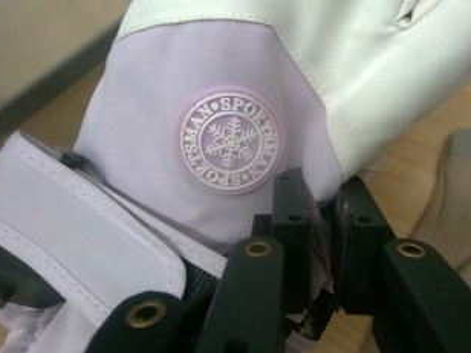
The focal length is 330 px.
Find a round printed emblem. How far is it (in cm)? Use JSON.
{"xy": [230, 138], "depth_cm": 8.8}
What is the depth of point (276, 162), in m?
0.092
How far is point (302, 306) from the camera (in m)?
0.079
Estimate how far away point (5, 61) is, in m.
0.324
